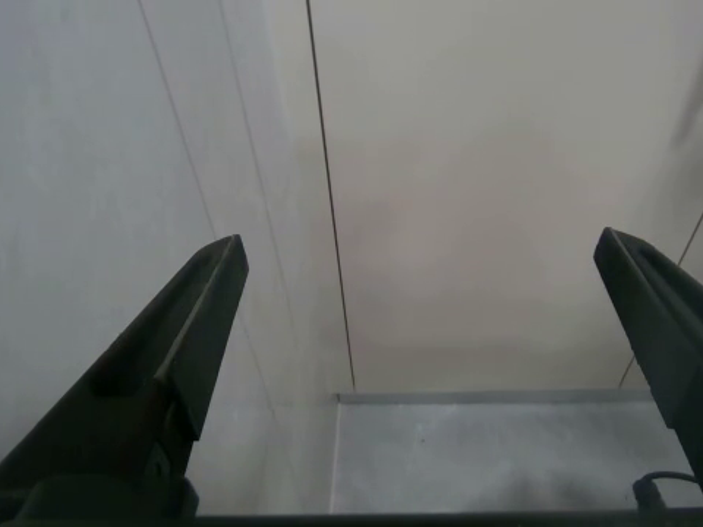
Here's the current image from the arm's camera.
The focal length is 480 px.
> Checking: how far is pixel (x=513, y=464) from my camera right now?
71 centimetres
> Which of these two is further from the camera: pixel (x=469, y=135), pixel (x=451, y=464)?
Pixel (x=451, y=464)
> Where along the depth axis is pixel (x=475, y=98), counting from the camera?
41 centimetres
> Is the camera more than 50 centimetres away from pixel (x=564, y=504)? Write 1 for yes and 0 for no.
1
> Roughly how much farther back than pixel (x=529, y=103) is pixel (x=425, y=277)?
16 centimetres
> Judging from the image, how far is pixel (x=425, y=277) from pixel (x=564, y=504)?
42 centimetres
